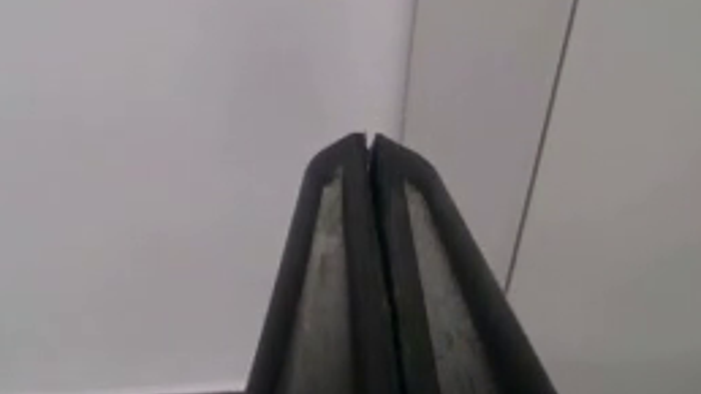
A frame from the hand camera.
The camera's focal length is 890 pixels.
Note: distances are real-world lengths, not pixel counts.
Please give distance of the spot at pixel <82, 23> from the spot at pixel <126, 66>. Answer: 4.2 centimetres
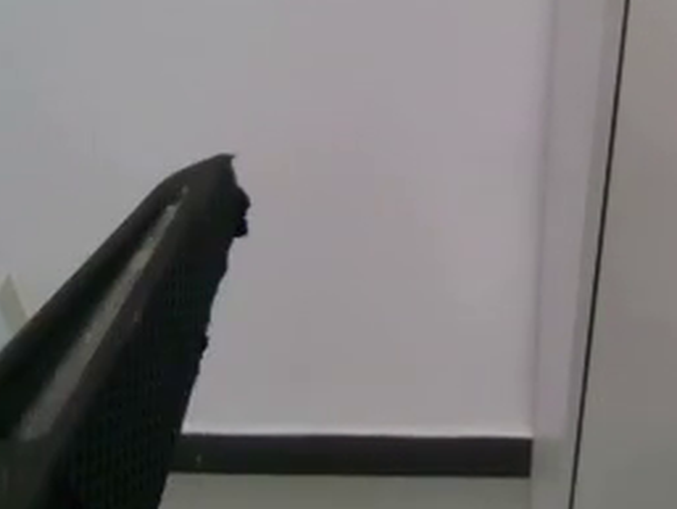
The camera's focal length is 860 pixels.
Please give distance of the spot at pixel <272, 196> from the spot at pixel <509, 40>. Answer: 21.5 centimetres
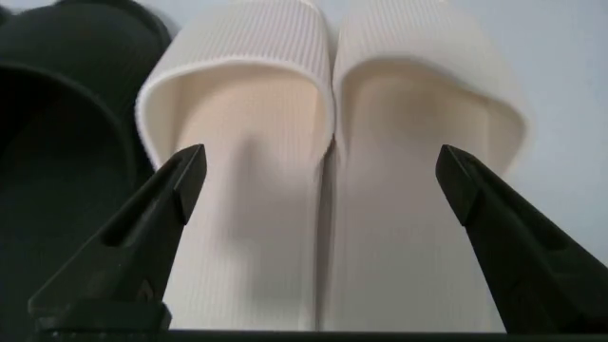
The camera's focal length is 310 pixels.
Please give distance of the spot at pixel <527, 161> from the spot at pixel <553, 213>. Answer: 3.5 centimetres
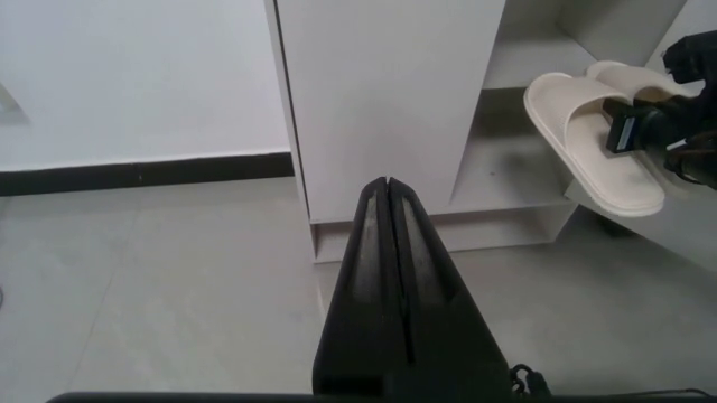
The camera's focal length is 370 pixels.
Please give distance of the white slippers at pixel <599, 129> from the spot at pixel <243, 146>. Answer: 52.2 centimetres
